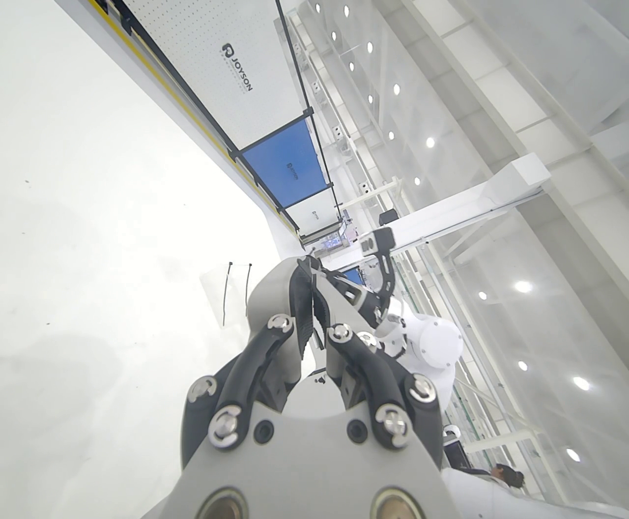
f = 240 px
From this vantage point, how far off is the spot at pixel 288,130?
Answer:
approximately 97.6 in
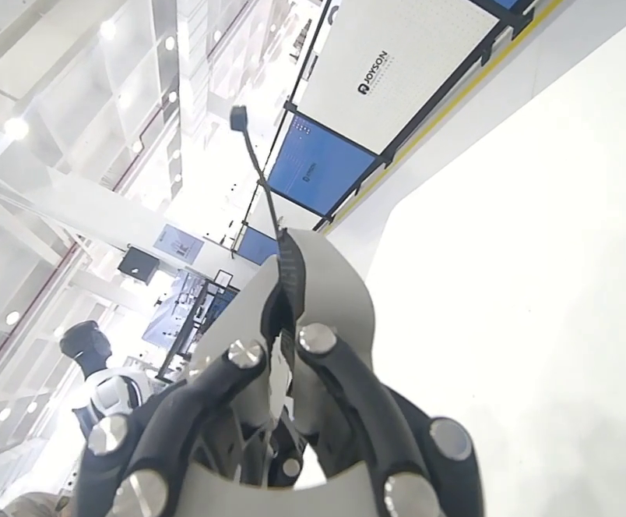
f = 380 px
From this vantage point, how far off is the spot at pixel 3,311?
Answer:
approximately 185.5 in
